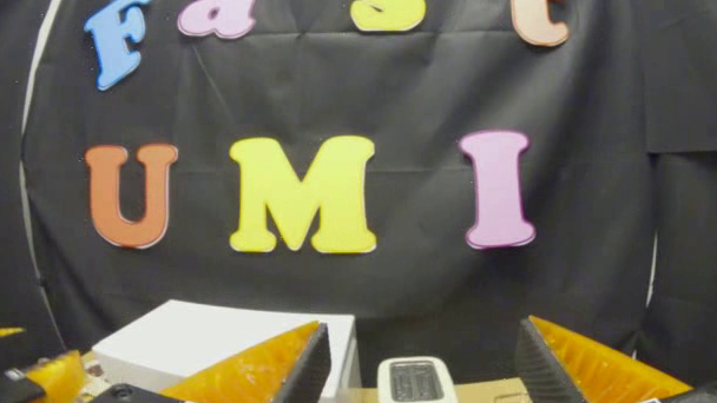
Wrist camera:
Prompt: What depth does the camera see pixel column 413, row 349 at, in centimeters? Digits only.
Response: 87.0

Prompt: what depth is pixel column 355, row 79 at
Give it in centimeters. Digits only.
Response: 86.6

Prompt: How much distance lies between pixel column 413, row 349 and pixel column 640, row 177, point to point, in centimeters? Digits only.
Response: 76.4

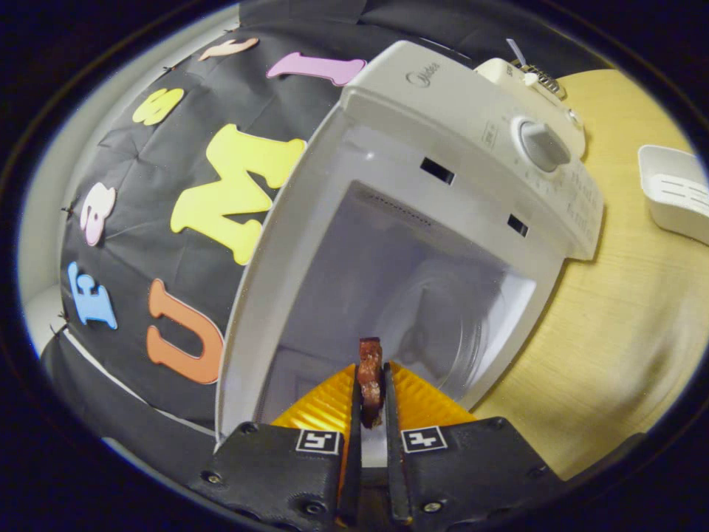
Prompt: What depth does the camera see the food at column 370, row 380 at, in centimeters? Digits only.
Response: 10.6

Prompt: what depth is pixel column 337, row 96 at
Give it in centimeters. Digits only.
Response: 47.7

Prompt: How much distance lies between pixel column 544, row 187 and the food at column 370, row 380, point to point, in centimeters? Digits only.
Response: 16.9

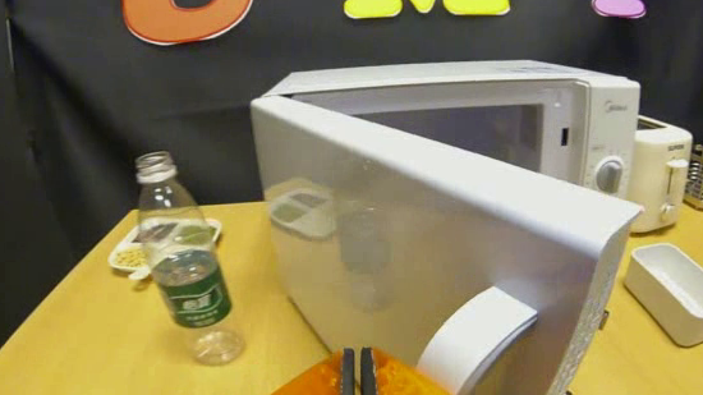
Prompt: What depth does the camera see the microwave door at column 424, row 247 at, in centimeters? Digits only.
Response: 16.4

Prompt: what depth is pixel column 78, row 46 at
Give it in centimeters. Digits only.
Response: 62.4

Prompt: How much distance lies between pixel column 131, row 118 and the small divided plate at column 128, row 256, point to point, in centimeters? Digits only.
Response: 34.6

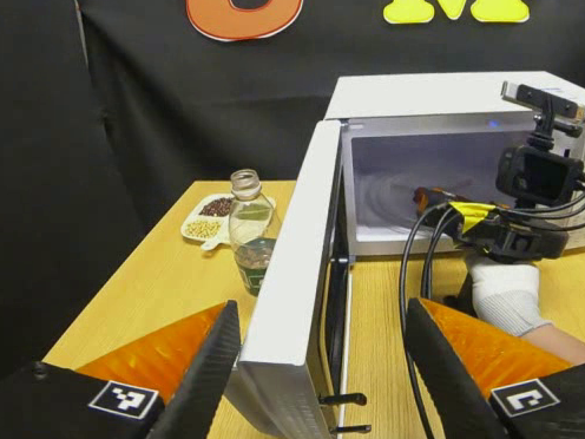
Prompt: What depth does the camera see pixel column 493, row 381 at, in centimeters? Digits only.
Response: 8.8

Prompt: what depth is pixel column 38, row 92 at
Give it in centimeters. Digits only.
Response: 64.3

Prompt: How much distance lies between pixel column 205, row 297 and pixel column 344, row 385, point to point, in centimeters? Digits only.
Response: 23.2

